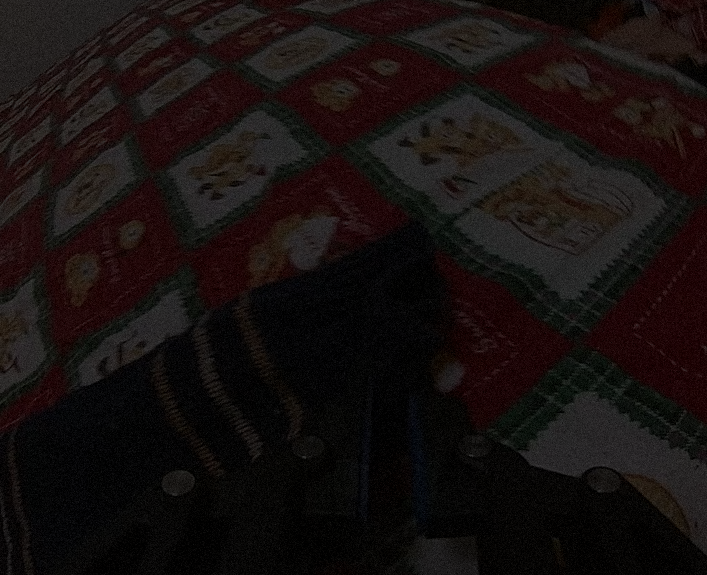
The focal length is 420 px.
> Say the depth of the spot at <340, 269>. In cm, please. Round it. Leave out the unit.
15
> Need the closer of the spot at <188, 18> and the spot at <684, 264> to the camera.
spot at <684, 264>
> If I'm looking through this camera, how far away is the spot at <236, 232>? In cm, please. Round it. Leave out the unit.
20
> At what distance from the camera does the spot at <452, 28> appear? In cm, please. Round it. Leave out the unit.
27
